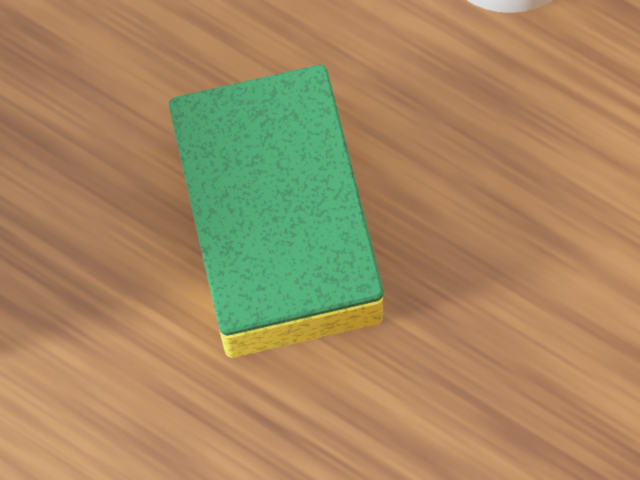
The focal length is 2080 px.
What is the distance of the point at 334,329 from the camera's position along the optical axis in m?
0.76

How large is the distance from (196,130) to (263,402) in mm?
102

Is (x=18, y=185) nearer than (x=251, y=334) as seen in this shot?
No

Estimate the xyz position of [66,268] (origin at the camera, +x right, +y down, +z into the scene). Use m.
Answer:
(-0.095, 0.011, 0.776)

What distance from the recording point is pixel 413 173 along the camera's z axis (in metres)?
0.78

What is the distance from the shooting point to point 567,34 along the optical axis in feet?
2.62

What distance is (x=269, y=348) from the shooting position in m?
0.76

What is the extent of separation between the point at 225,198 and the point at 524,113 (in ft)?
0.41

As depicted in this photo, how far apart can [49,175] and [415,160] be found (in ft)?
0.46

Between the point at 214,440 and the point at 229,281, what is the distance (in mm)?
62

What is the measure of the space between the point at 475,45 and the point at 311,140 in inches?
3.52

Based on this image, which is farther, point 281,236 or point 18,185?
point 18,185

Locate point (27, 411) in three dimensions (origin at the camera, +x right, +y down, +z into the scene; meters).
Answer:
(-0.107, 0.063, 0.759)

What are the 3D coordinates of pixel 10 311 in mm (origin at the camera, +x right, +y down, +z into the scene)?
(-115, 27, 771)

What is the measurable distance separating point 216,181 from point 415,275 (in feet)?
0.28

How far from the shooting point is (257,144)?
2.458ft

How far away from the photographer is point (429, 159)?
78.6 cm

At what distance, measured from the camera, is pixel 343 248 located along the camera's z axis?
0.74 m

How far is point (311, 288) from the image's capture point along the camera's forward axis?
0.73 metres

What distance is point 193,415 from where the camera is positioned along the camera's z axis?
75.8cm
